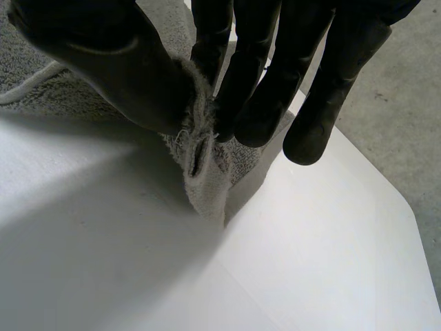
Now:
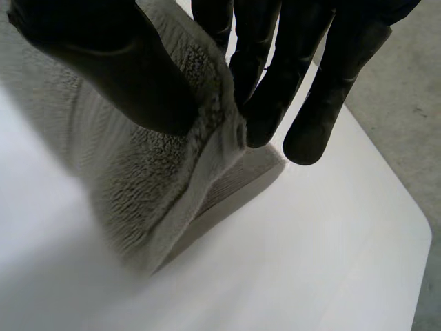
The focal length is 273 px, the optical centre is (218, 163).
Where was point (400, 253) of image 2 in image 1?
[401, 234]
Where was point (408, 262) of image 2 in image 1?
[410, 241]
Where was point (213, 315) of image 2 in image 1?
out of view
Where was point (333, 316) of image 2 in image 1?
[384, 316]
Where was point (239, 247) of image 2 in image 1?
[278, 256]
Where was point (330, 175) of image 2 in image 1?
[325, 165]
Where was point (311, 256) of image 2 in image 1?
[343, 252]
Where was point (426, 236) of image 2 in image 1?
[411, 214]
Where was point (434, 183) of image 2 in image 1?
[404, 162]
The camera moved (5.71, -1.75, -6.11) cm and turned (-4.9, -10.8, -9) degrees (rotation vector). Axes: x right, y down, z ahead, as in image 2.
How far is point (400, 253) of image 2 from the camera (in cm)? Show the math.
In image 1: (401, 234)
Lens distortion: small
With the camera's turn undone = (401, 234) rotated by (4.9, 10.8, 9) degrees = (467, 254)
Parallax in x = 467 - 400 = 67 px
Pixels from centre = 467 - 218 = 249 px
Depth = (focal length × move right - pixels from centre × move ahead) / parallax = (273 × 5.71 - 249 × (-6.11)) / 67 = (1558.83 - (-1521.39)) / 67 = 3080.22 / 67 = 46.0 cm
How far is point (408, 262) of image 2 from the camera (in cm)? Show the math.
In image 1: (410, 241)
Lens distortion: small
With the camera's turn undone = (410, 241) rotated by (4.9, 10.8, 9) degrees = (476, 264)
Parallax in x = 476 - 408 = 68 px
Pixels from centre = 476 - 218 = 258 px
Depth = (focal length × move right - pixels from centre × move ahead) / parallax = (273 × 5.71 - 258 × (-6.11)) / 68 = (1558.83 - (-1576.38)) / 68 = 3135.21 / 68 = 46.1 cm
